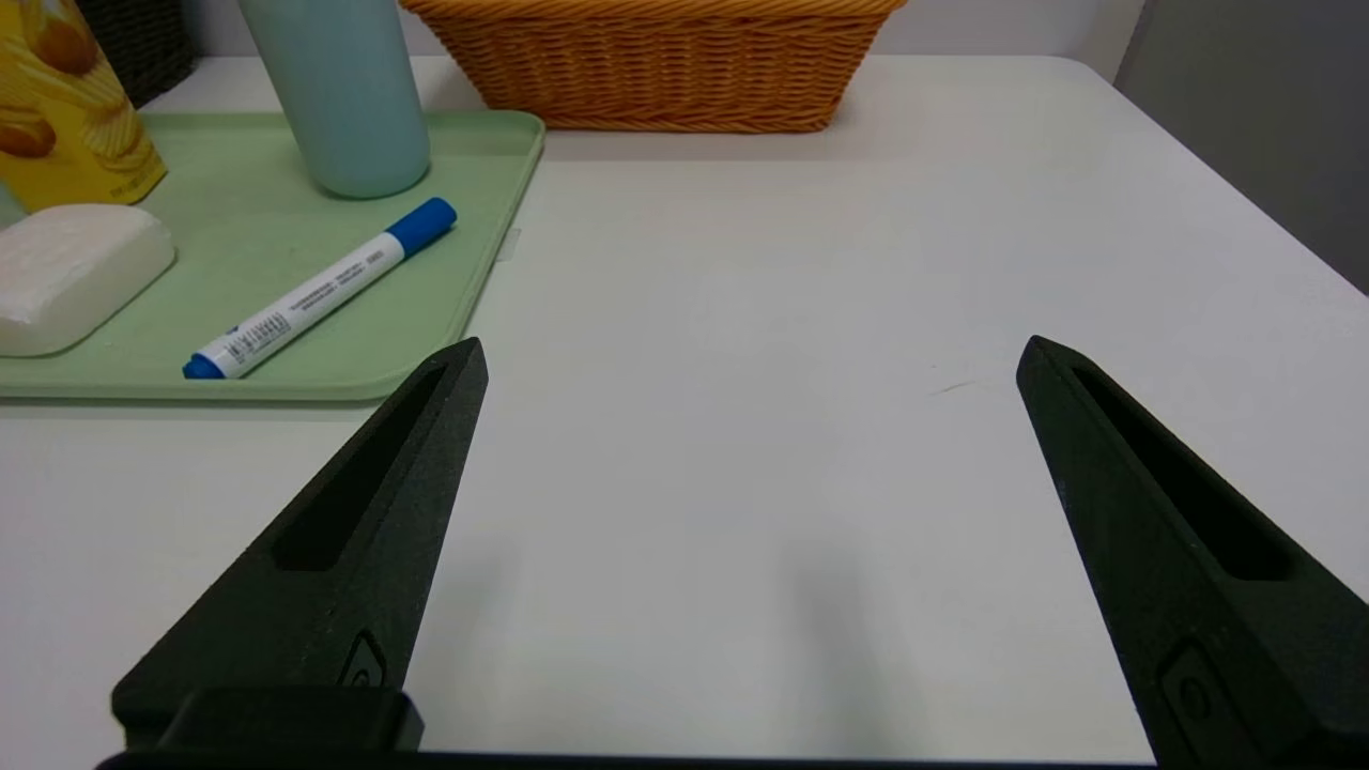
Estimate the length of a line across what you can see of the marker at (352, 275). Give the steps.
Physical size ≈ 13.7 cm
Edges: (196, 379), (453, 210)
Apparent size = √((453 - 196)² + (379 - 210)²) = 308 px
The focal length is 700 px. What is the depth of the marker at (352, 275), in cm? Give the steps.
Distance = focal length · physical size / apparent size = 700 · 13.7 / 308 = 31.1 cm
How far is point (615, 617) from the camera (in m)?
0.197
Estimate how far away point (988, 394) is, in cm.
26.2
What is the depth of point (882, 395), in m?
0.262
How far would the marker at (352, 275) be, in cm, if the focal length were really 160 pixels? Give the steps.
Distance = focal length · physical size / apparent size = 160 · 13.7 / 308 = 7.1 cm
